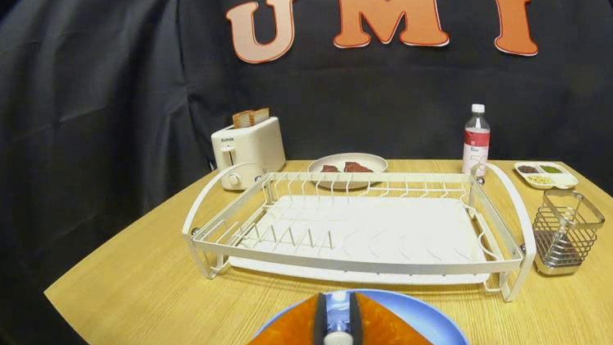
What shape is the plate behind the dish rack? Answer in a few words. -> Round
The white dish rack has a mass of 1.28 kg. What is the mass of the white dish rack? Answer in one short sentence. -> The white dish rack has a mass of 1.28 kg.
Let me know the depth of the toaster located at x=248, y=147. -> 58.4 centimetres
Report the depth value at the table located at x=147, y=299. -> 27.7 centimetres
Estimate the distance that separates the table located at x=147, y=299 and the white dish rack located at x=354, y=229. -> 33.2 centimetres
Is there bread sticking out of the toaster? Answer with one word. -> Yes
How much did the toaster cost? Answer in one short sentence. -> I can't tell the toaster's price from the photo.
